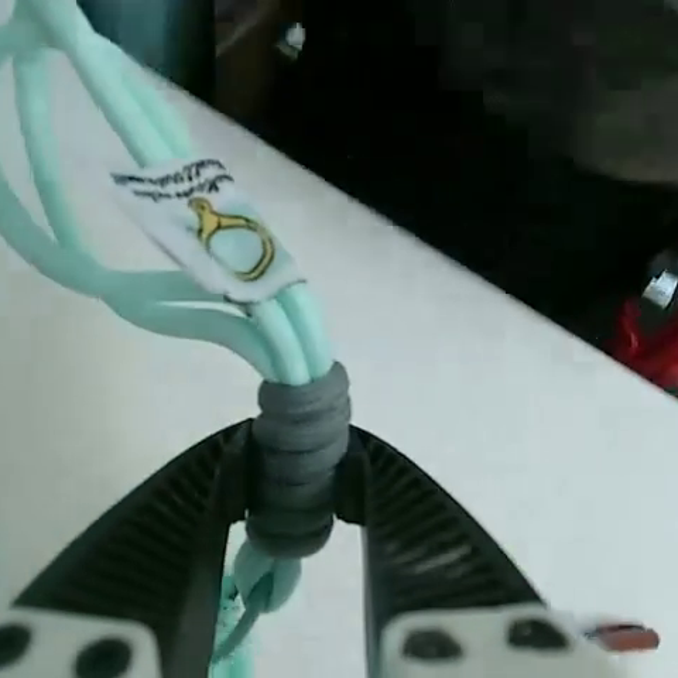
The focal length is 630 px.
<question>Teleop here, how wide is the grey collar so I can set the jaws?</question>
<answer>0.017 m</answer>
